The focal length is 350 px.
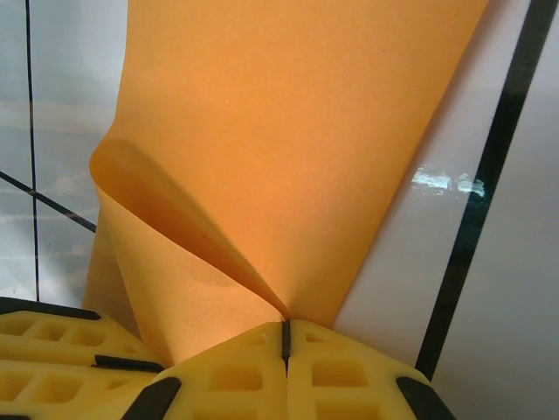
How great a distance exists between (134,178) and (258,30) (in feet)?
0.22

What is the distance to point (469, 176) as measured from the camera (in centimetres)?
6.6

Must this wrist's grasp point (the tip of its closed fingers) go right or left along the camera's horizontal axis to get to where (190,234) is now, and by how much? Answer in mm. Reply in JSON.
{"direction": "left", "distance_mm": 30}

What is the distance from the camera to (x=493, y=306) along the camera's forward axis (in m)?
0.07

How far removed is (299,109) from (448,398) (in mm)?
73

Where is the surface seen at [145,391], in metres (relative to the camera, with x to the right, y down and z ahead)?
(-0.024, 0.031, 0.060)

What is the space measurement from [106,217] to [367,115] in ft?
0.33

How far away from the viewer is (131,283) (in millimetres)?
123

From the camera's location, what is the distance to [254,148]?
91mm

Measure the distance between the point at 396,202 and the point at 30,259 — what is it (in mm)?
213

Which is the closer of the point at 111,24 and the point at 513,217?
the point at 513,217

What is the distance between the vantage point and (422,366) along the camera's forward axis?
0.08 meters

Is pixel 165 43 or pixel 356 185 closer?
pixel 356 185

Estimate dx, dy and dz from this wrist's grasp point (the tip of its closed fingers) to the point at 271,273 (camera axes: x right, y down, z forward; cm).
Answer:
(-0.4, -1.8, 0.1)

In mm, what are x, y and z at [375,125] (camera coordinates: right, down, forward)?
(20, -19, 73)

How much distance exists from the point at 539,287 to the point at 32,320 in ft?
0.48

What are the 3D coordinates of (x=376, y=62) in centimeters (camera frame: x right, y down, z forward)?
(2.0, -3.1, 7.1)

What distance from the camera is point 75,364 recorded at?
0.11 m

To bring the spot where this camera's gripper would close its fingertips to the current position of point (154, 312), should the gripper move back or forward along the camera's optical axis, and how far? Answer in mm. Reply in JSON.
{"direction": "forward", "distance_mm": 25}

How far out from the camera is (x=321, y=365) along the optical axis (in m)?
0.07

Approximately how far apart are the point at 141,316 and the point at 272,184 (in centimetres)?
7.4

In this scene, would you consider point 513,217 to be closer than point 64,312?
Yes

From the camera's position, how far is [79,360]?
107 mm

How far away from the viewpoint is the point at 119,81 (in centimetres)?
12.6

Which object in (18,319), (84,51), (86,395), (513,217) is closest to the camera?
(513,217)

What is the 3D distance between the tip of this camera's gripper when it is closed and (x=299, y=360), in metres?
0.03

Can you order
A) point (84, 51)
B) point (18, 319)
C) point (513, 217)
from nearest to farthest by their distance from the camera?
1. point (513, 217)
2. point (18, 319)
3. point (84, 51)
